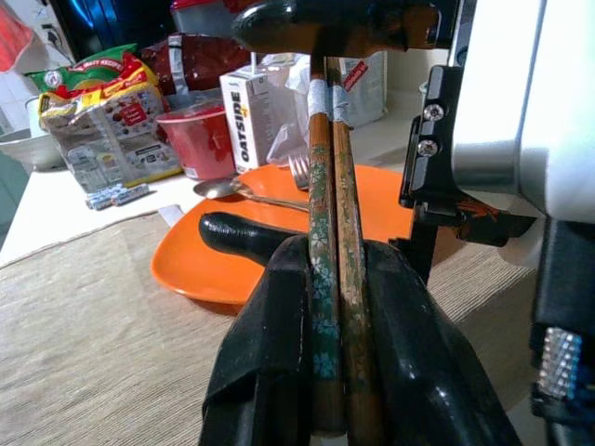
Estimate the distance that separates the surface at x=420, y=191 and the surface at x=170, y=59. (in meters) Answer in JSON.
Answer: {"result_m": 0.534}
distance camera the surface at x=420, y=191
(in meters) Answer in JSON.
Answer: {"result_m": 0.097}
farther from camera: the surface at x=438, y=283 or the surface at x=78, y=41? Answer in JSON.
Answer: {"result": "surface at x=78, y=41"}
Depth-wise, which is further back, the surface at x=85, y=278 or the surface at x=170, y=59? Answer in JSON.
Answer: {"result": "surface at x=170, y=59"}
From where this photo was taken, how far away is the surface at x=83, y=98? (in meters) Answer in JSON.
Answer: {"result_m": 0.484}
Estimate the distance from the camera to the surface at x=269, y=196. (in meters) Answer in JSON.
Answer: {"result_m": 0.394}
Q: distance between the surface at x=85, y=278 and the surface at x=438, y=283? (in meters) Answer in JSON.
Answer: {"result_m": 0.288}
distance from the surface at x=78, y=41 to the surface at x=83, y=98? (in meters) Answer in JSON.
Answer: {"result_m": 0.175}
